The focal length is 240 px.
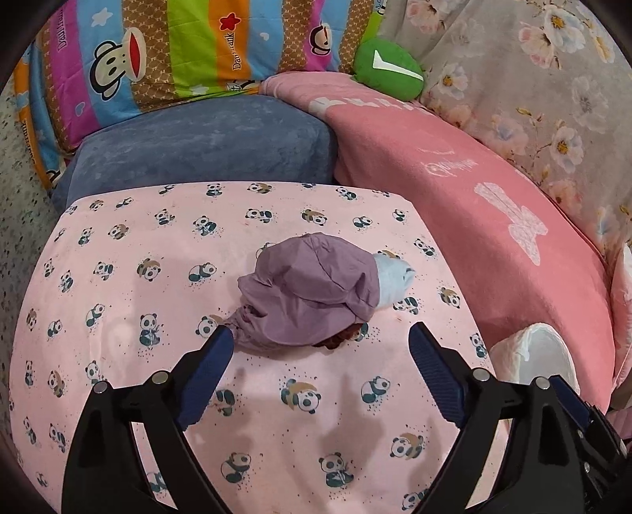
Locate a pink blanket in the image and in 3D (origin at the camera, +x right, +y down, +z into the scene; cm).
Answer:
(494, 222), at (32.7, -7.1, 37.3)

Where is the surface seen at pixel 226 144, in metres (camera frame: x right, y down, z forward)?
(-0.210, -0.254, 0.469)

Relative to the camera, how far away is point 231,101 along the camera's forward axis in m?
0.654

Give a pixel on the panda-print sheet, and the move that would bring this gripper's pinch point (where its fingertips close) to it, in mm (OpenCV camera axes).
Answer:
(130, 316), offset (-200, 26, 61)

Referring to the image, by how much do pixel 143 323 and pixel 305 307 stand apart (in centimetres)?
16.9

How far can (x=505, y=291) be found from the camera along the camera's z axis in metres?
0.362

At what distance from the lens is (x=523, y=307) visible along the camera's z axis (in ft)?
1.101

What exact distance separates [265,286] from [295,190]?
21.1 cm

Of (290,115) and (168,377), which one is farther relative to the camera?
(290,115)

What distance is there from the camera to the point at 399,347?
0.778 feet

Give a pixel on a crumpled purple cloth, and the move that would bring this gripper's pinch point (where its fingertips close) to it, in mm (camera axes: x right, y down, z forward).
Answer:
[312, 297], offset (-7, -6, 56)

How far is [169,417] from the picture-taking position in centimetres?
5.0

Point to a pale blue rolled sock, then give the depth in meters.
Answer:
(393, 281), 0.244 meters

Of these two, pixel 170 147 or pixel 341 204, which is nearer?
pixel 341 204

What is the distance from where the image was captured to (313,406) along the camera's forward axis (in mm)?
185

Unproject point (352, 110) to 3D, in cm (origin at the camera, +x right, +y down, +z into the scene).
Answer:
(8.6, -40.9, 57.6)

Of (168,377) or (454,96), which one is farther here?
(454,96)

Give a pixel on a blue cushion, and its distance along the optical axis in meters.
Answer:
(205, 146), 0.440 meters

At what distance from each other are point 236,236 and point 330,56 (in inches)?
37.49

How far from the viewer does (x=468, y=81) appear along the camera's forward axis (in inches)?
26.68

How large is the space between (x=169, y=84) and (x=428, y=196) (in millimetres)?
799

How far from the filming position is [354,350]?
228 mm
